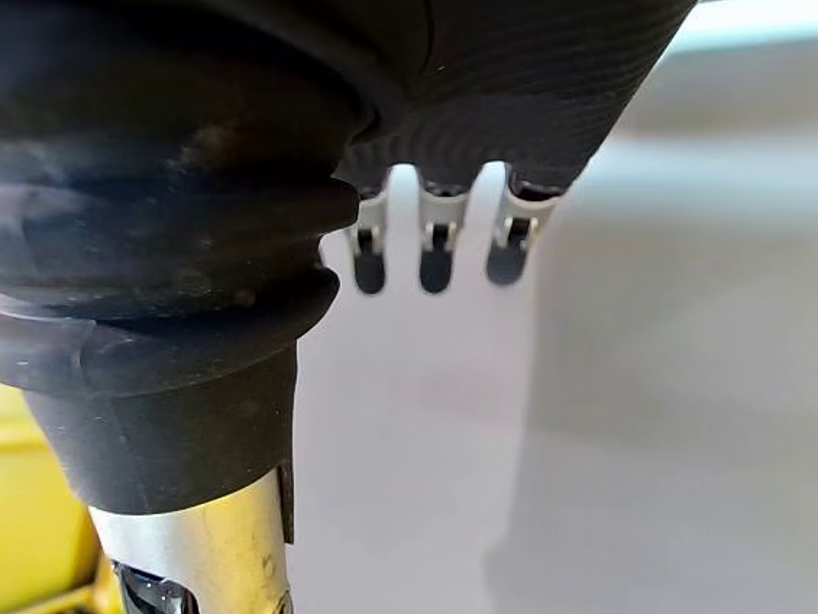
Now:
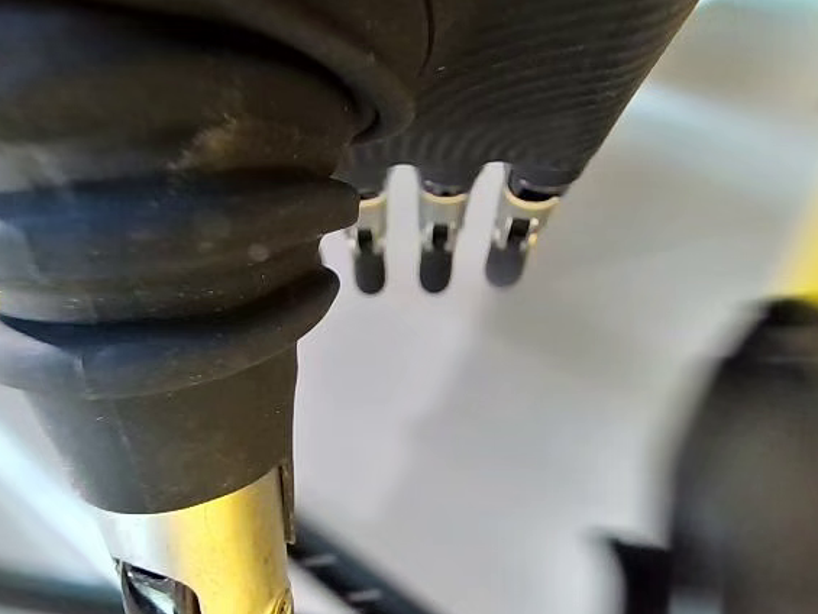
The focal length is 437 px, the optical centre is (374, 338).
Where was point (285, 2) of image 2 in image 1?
on the gripper
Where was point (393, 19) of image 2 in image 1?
on the gripper
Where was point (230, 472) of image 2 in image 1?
on the gripper
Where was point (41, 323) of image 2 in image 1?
on the gripper
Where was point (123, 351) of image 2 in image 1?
on the gripper
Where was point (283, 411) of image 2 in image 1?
on the gripper
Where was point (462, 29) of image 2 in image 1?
on the gripper
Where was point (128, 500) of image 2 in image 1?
on the gripper
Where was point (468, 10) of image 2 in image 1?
on the gripper
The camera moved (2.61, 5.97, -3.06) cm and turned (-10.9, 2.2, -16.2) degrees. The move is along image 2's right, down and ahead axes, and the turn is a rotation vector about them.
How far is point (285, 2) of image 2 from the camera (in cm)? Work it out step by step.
Match in image 1: it moves with the camera, so can't triangulate
Depth by eye ≈ 5.1 cm
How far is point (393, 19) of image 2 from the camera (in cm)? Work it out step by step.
Match in image 1: it moves with the camera, so can't triangulate
Depth by eye ≈ 5.3 cm
